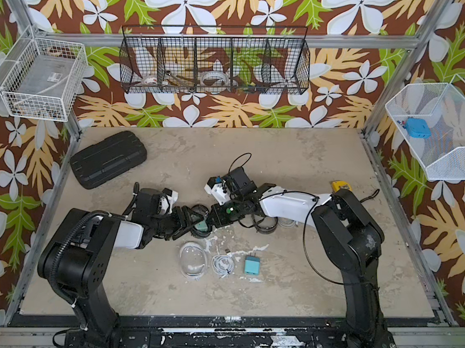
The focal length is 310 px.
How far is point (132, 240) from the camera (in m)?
0.707
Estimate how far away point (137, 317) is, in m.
0.814
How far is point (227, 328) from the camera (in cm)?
79.1
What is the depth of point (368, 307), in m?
0.613
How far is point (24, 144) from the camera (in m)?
0.935
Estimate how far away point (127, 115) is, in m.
1.222
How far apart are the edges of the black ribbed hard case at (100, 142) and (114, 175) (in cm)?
14.2
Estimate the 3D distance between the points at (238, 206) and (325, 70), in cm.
61.0
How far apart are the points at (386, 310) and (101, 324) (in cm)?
73.2
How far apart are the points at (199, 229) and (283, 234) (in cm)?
26.2
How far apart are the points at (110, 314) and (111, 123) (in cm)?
79.8
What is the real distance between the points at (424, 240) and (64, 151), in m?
1.296
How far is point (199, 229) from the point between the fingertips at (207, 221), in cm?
4.2
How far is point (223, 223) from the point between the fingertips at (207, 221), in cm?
10.9
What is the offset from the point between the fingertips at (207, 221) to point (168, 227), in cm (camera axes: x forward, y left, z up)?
-10.9, 10.7, 0.7
